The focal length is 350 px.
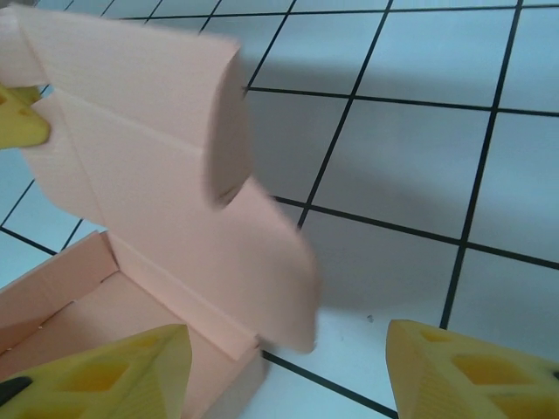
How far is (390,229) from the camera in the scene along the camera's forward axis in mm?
217

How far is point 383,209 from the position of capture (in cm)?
22.4

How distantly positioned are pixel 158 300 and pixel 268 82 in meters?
0.21

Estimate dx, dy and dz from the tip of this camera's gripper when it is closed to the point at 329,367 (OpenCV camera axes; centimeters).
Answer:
(2.6, 5.2, 9.9)

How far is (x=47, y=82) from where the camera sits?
178 mm

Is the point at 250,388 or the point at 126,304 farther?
the point at 126,304

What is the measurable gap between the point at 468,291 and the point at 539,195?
7.2 cm

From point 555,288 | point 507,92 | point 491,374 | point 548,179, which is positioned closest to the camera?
point 491,374

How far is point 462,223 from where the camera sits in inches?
8.05

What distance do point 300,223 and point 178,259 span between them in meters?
0.09

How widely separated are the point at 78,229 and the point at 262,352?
0.21 m

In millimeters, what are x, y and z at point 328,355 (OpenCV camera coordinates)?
(28, 81, 195)

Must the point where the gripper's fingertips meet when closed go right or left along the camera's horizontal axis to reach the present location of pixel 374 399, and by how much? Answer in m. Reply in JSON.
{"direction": "right", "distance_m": 0.048}

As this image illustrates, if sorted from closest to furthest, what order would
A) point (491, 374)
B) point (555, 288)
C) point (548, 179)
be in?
1. point (491, 374)
2. point (555, 288)
3. point (548, 179)

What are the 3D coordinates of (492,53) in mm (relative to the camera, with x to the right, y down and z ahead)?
(156, -117, 250)

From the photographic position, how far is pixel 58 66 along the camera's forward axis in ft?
0.53

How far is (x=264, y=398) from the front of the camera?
0.642ft

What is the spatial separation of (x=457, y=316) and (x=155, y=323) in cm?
18.8

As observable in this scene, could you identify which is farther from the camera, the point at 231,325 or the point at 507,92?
the point at 507,92

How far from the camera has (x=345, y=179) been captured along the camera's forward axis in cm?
24.3

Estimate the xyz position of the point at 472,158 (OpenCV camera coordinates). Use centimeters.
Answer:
(12.4, -3.5, 22.0)

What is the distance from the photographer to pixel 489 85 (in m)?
0.24

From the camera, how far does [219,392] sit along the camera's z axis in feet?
0.56

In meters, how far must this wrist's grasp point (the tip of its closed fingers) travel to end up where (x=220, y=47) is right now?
0.08

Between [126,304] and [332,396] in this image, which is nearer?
[332,396]

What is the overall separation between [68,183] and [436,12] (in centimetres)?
31.2

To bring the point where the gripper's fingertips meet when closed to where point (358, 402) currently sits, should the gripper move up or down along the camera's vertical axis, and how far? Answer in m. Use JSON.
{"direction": "down", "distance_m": 0.066}
